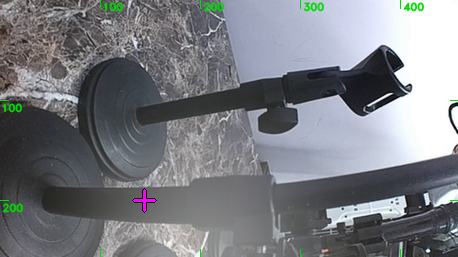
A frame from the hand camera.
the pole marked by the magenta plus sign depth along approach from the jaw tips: 0.9 in
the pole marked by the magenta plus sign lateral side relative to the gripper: left
